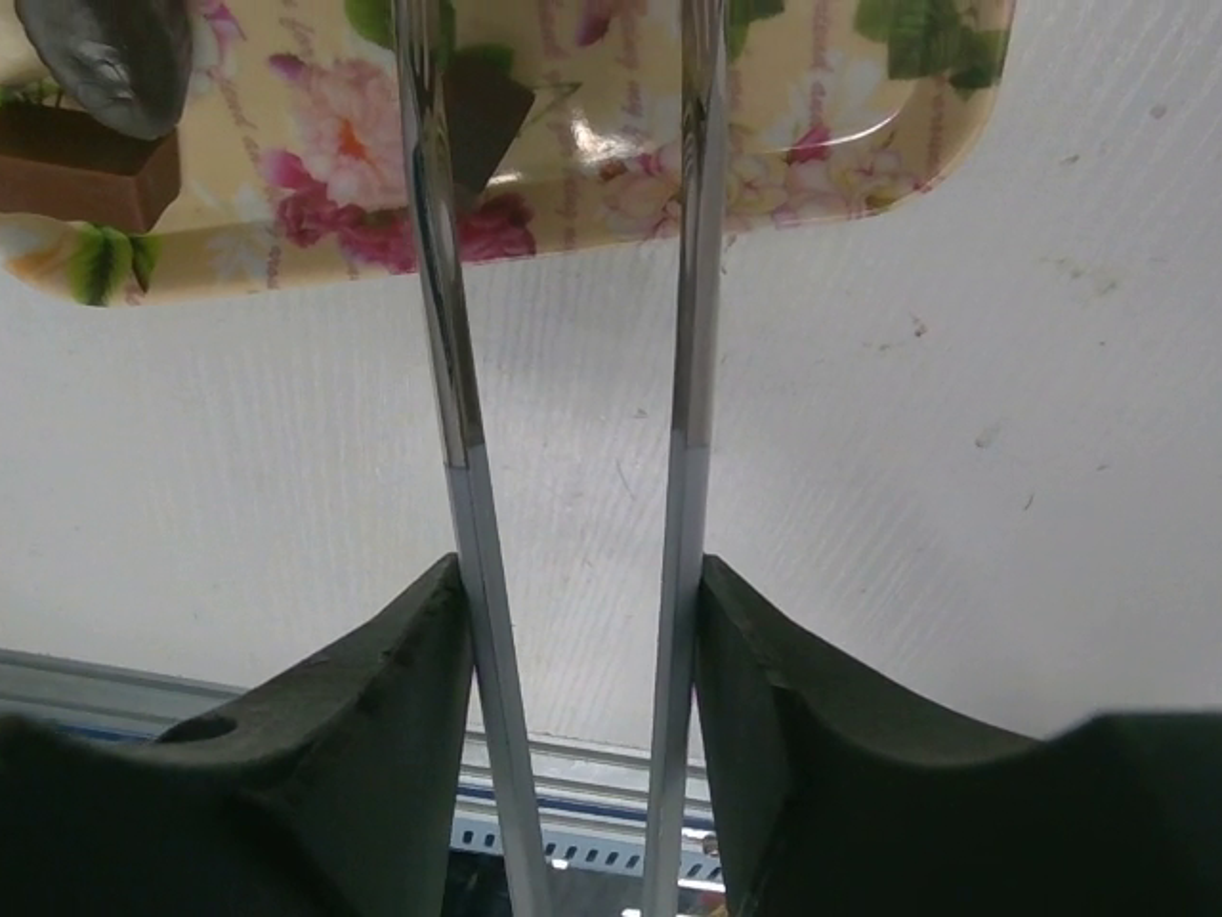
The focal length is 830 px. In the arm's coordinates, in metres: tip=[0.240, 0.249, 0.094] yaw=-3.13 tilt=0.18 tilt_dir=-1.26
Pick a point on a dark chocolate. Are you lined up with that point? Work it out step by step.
Dark chocolate: at (52, 163)
Going straight down, the gripper lands at: (602, 337)
Offset right in the image ≈ -0.107 m
Offset up in the image ≈ 0.052 m
Image right, in the arm's axes = (cos(yaw), sin(yaw)) = (cos(-3.13), sin(-3.13)) = (-1.000, -0.012)
Image up, in the arm's axes = (-sin(yaw), cos(yaw)) = (0.012, -1.000)
Move = offset right · image right + offset up · image up = -0.107 · (-1.000, -0.012) + 0.052 · (0.012, -1.000) = (0.108, -0.051) m
Target = tip + move = (0.240, 0.249) + (0.108, -0.051) = (0.348, 0.198) m
Length of the move = √(0.108² + (-0.051)²) = 0.119 m
Lined up (within 0.02 m)? 0.119 ≥ 0.02, so no
